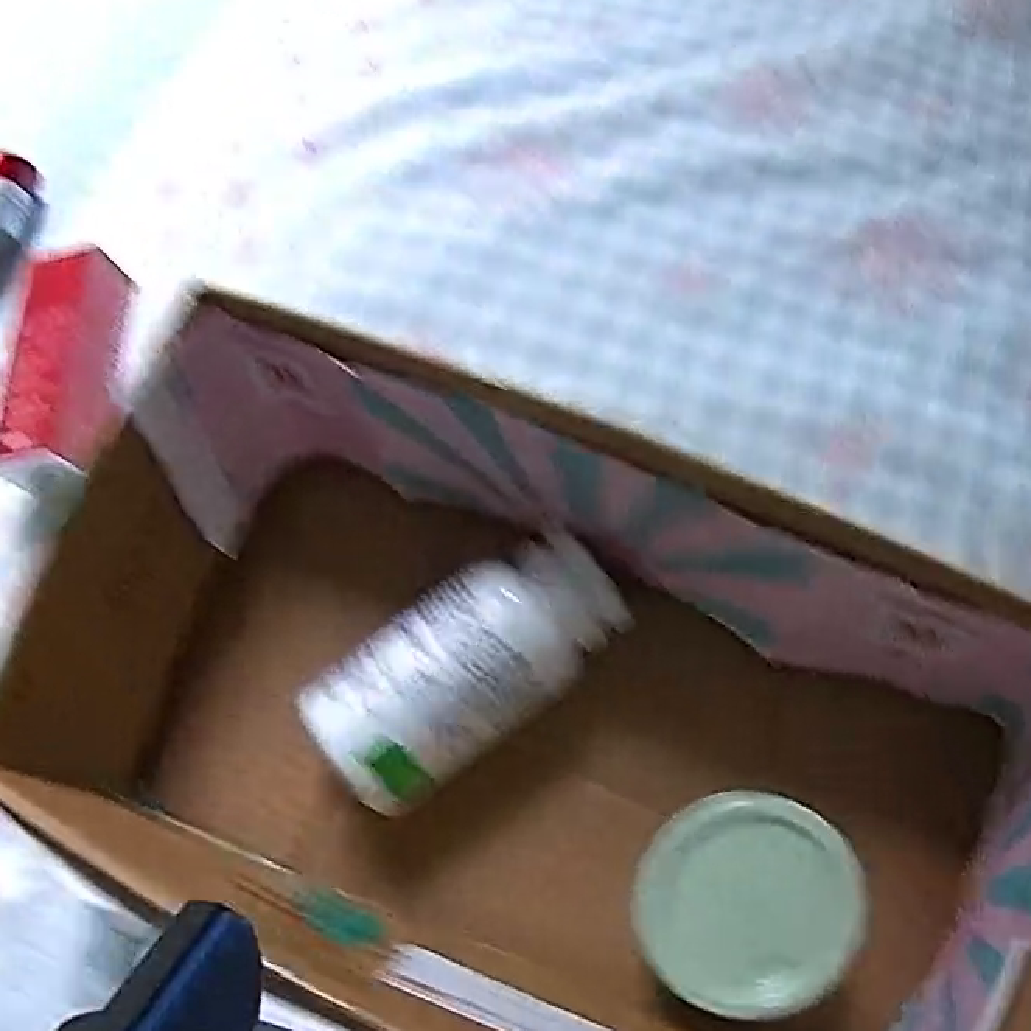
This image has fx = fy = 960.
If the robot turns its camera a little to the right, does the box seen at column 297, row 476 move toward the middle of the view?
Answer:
no
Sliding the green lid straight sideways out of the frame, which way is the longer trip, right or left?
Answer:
left
